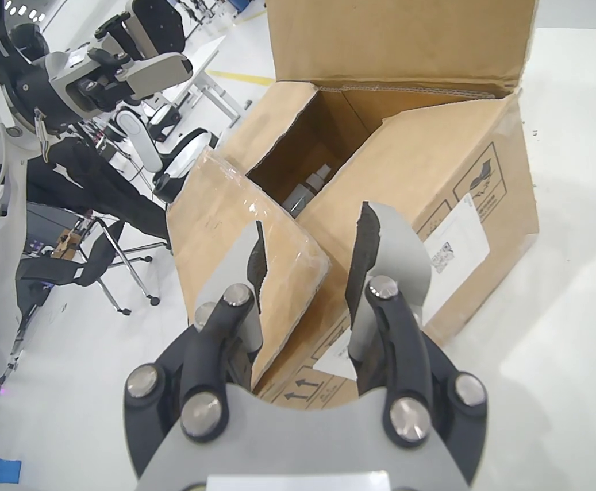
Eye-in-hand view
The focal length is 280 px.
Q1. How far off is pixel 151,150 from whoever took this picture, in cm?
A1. approx. 208.3 cm

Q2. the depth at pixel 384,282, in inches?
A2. approx. 3.3 in

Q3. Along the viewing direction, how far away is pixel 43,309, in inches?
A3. approx. 162.2 in

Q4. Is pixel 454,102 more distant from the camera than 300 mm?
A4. no

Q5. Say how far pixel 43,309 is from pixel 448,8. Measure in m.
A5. approx. 5.622 m

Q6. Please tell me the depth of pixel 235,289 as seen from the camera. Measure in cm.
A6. approx. 8.7 cm

